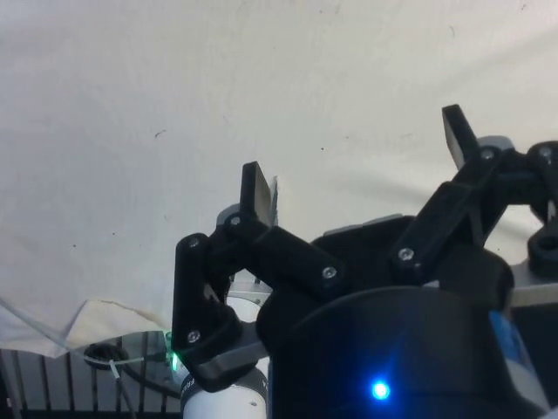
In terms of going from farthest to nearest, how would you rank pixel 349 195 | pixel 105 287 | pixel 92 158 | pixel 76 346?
pixel 76 346 → pixel 105 287 → pixel 349 195 → pixel 92 158

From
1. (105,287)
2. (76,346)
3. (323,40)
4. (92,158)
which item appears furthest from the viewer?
(76,346)

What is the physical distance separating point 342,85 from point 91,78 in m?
0.28

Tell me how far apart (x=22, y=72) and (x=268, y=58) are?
26.4 cm

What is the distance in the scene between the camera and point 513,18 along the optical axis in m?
0.58

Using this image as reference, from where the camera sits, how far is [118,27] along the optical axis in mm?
551

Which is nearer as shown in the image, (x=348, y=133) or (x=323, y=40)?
(x=323, y=40)

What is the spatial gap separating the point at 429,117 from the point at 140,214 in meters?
0.39

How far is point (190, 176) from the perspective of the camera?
670 millimetres

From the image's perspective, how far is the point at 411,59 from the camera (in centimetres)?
59.8

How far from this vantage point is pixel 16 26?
1.779ft

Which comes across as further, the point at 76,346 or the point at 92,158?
the point at 76,346

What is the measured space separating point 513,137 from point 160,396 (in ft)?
2.36

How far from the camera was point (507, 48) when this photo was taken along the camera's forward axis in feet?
1.96

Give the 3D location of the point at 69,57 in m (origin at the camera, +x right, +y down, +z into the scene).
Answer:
(-0.224, -0.171, 0.566)

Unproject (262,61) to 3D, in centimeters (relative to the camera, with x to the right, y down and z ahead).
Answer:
(-1.9, -17.3, 58.5)

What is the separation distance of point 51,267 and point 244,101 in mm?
370

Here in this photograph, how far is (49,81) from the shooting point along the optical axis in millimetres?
581

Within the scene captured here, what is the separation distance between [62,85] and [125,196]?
158mm

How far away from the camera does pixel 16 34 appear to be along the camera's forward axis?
21.54 inches

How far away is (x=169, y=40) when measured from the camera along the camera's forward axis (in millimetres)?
563

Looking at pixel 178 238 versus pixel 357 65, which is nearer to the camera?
pixel 357 65

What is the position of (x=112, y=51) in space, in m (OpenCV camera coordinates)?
(-0.179, -0.177, 0.567)
